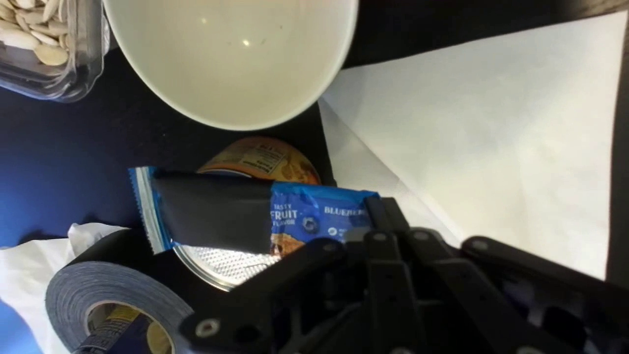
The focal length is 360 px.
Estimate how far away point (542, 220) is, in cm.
23.0
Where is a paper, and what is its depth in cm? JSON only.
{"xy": [491, 137], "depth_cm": 21.6}
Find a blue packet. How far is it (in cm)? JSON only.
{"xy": [250, 213], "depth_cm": 17.7}
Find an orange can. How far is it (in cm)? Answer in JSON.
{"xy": [266, 158], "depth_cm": 21.4}
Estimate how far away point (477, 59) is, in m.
0.200
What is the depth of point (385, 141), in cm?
23.1
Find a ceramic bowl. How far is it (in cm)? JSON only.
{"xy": [236, 64], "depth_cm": 20.4}
